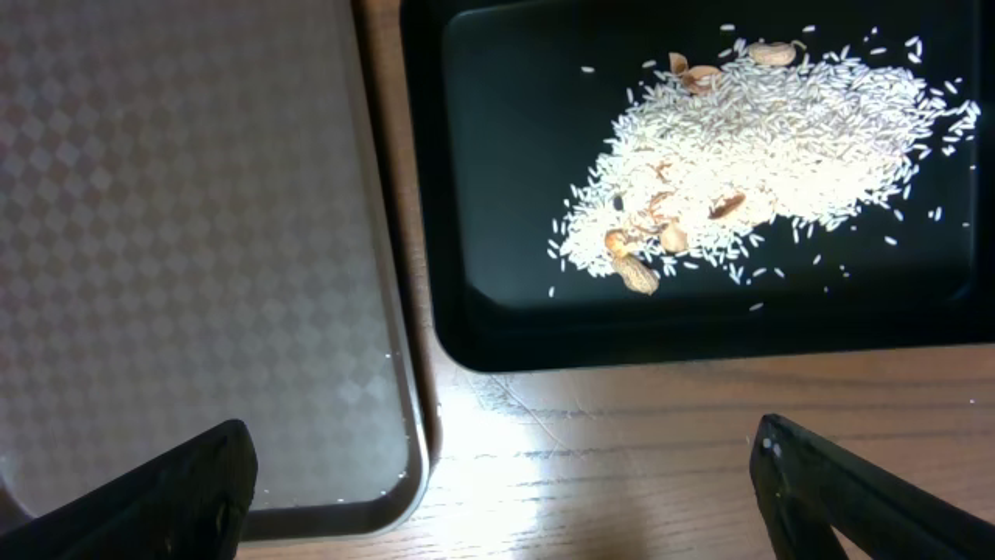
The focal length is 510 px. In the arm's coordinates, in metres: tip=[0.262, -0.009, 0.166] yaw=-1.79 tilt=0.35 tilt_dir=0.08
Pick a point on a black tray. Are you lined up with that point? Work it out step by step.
Black tray: pixel (513, 114)
Where the gripper would land: (528, 311)
Gap right in the image ≈ -0.009 m
Gap up in the image ≈ 0.101 m
Image right, in the arm's axes = (cos(yaw), sin(yaw)) = (cos(-1.79), sin(-1.79)) = (-0.217, -0.976)
Image up, in the arm's axes = (-sin(yaw), cos(yaw)) = (0.976, -0.217)
Move = gap right × image right + gap up × image up = -0.009 × (-0.217, -0.976) + 0.101 × (0.976, -0.217) = (0.101, -0.013) m
Goal = tip + move = (0.262, -0.009) + (0.101, -0.013) = (0.363, -0.022) m
Distance to move = √(0.101² + (-0.013)²) = 0.102 m
Lined up (within 0.02 m)? 0.102 ≥ 0.02, so no
